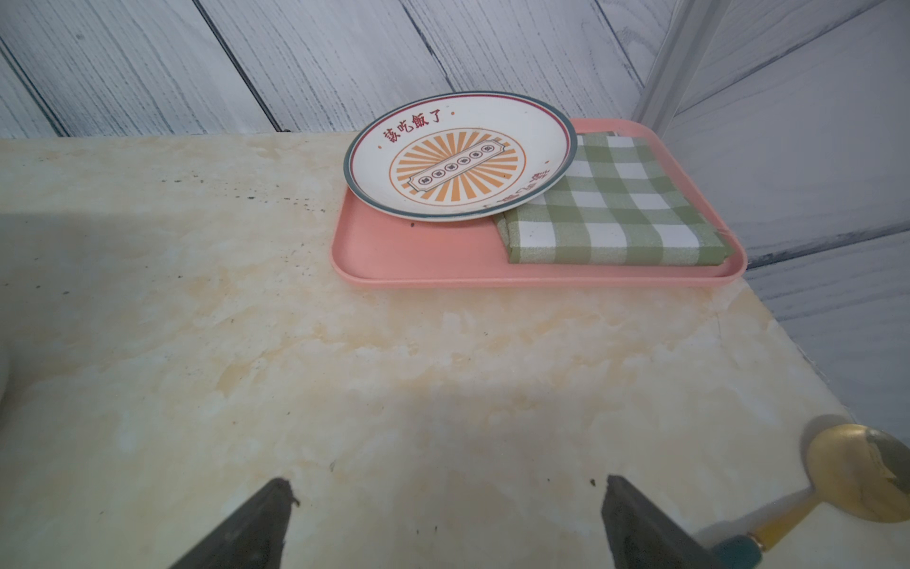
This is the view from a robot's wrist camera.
Tell me the gap between the fingertips and the plate near (456, 157). (Unit: m) Digits only.
Answer:
0.260
I need the distance from the fingertips to the pink tray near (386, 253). (Unit: m) Digits only.
Answer:
0.171
